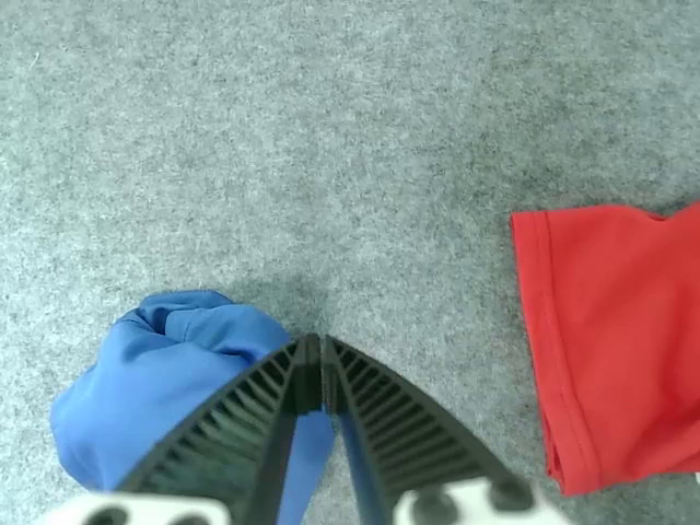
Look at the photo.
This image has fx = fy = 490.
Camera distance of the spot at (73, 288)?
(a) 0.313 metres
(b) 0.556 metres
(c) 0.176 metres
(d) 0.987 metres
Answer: a
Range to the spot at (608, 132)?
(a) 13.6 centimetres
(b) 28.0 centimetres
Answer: b
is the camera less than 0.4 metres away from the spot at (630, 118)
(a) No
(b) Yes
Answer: b
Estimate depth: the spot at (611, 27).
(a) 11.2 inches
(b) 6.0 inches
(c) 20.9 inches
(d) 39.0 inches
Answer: a
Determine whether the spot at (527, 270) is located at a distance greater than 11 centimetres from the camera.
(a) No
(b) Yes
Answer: b
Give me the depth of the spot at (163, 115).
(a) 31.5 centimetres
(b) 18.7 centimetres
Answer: a
